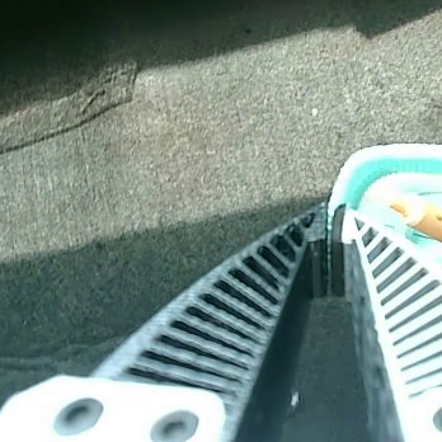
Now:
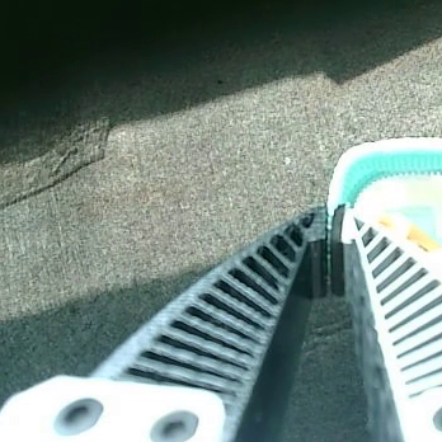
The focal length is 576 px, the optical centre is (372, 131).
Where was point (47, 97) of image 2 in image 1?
[76, 36]
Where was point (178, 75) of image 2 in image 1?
[207, 21]
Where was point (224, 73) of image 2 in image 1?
[253, 21]
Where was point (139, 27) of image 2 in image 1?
out of view
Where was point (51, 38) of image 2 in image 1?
out of view
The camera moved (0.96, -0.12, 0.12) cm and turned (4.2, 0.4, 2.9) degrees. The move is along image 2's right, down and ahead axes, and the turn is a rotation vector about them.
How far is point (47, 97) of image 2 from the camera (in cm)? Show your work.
In image 1: (76, 36)
Lens distortion: small
Corrected for the turn = (76, 36) rotated by (-4.2, -0.4, -2.9) degrees = (70, 94)
Parallax in x = 70 - 47 = 23 px
Pixels from centre = 70 - 372 = -302 px
Depth = (focal length * move right - pixels from centre * move ahead) / parallax = (576 * 0.96 - (-302) * 0.12) / 23 = (552.96 - (-36.24)) / 23 = 589.2 / 23 = 25.6 cm
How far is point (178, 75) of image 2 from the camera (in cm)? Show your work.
In image 1: (207, 21)
Lens distortion: small
Corrected for the turn = (207, 21) rotated by (-4.2, -0.4, -2.9) degrees = (200, 73)
Parallax in x = 200 - 178 = 22 px
Pixels from centre = 200 - 372 = -172 px
Depth = (focal length * move right - pixels from centre * move ahead) / parallax = (576 * 0.96 - (-172) * 0.12) / 22 = (552.96 - (-20.64)) / 22 = 573.6 / 22 = 26.1 cm
